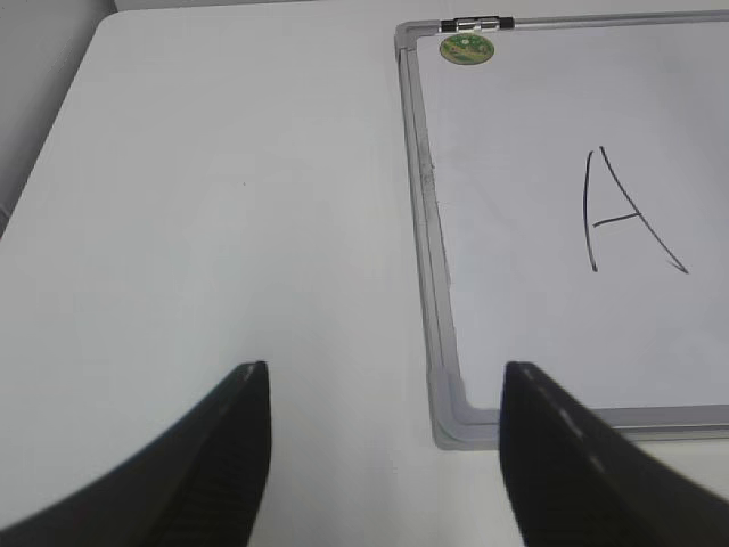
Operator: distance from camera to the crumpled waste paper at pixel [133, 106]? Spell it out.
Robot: not visible
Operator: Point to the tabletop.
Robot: [229, 194]
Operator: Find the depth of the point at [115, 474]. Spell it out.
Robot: three inches
